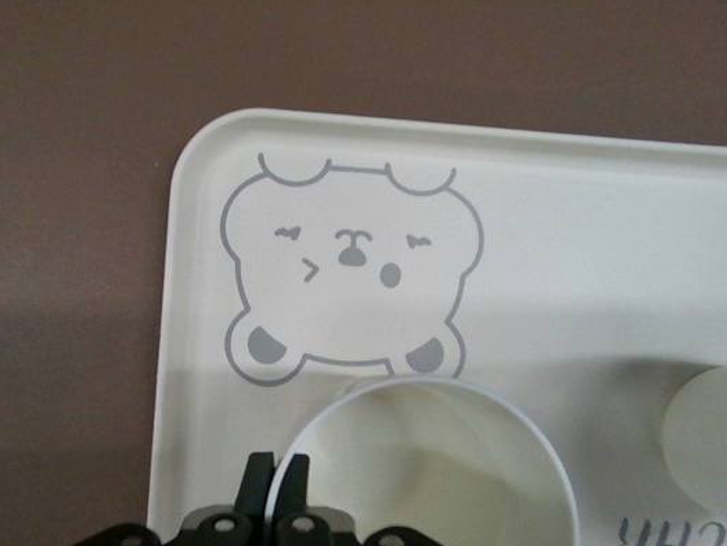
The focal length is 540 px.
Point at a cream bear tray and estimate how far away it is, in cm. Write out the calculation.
Location: (565, 273)
Edge pixels: (161, 346), (677, 388)
Span in pixels = sqrt((677 - 161)^2 + (388 - 346)^2) = 518 px
Physical span ≈ 20.6 cm
Distance = focal length * physical span / span in pixels = 540 * 20.6 / 518 = 21.5 cm
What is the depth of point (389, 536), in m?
0.11
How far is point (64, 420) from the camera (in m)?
0.21
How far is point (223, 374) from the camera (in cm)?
20.8
